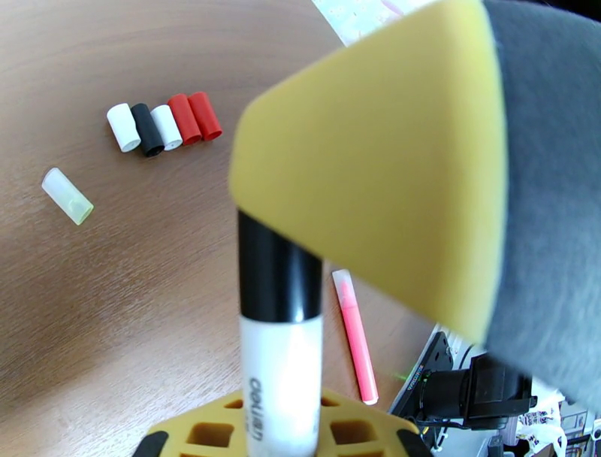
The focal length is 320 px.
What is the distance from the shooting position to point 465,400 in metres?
0.26

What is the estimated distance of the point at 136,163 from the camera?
0.626 feet

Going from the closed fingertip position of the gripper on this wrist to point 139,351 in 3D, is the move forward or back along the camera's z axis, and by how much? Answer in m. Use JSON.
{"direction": "forward", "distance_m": 0.072}

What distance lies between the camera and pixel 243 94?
0.27 m

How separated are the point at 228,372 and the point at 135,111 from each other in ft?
0.61

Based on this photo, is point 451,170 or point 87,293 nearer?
point 451,170

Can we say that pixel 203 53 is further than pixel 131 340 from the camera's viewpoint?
Yes

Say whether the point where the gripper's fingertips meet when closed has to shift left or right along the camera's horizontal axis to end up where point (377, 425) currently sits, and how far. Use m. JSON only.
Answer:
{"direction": "right", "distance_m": 0.018}

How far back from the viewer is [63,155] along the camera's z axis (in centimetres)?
15.7

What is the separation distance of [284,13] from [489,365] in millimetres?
519

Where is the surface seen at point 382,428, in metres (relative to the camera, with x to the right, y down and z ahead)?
(0.021, 0.042, 0.057)

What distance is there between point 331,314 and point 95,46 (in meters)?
0.31

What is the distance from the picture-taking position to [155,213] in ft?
0.63

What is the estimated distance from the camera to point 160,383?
0.16m

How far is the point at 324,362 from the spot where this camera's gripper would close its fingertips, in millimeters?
170

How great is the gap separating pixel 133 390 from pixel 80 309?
2.19 inches

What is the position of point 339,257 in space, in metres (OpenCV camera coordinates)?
(0.005, 0.002, 0.032)

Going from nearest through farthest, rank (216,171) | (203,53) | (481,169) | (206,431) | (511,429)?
1. (481,169)
2. (206,431)
3. (216,171)
4. (203,53)
5. (511,429)

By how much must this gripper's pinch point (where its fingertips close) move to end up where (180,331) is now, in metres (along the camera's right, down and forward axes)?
(-0.068, 0.010, 0.092)

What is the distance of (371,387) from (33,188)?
0.31m

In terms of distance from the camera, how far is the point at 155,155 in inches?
7.94

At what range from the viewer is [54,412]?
0.12m

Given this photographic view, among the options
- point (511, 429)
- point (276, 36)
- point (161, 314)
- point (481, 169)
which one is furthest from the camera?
point (511, 429)

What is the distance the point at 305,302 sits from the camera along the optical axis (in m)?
0.05

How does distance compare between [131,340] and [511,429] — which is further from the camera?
[511,429]

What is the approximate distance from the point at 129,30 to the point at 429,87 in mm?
293

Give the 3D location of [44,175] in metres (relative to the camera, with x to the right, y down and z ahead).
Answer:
(-0.148, -0.038, 0.147)
